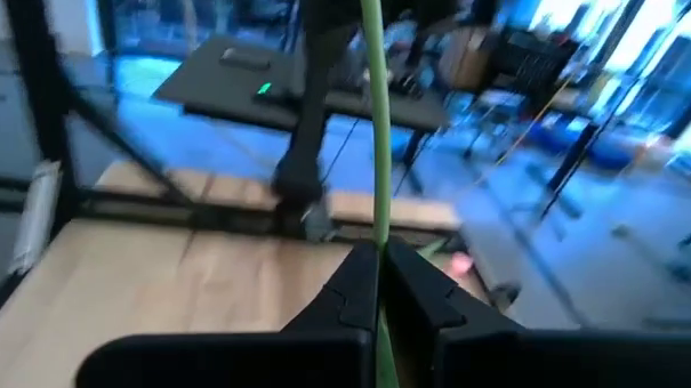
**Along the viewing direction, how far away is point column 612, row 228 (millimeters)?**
2848 mm

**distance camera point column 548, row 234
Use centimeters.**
257.4 cm

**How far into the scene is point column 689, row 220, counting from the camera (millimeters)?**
3285 mm

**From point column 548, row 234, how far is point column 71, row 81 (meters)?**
2.781 m

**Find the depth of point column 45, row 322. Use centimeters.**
46.7 cm

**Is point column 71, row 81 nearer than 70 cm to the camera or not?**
Yes

